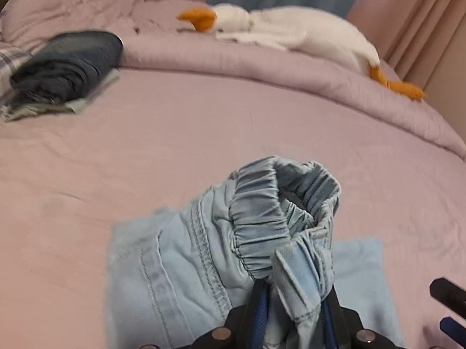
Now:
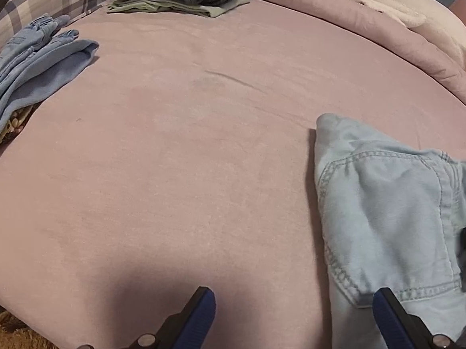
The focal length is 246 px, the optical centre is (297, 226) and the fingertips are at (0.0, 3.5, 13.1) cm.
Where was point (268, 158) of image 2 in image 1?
[82, 273]
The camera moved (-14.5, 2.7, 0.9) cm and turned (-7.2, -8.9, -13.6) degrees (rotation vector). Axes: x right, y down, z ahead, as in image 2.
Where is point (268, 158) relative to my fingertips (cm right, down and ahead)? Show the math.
In image 1: (82, 273)
Lens distortion: too large to triangulate
Depth ≈ 17.1 cm
Right of the camera ≈ -2.1 cm
Down from the camera ≈ -4.9 cm
Offset = (right, down, depth) - fingertips = (-2.1, -4.9, 17.1) - (0.0, 3.5, 13.1) = (-2.1, -8.4, 4.0) cm
Between the fingers? no
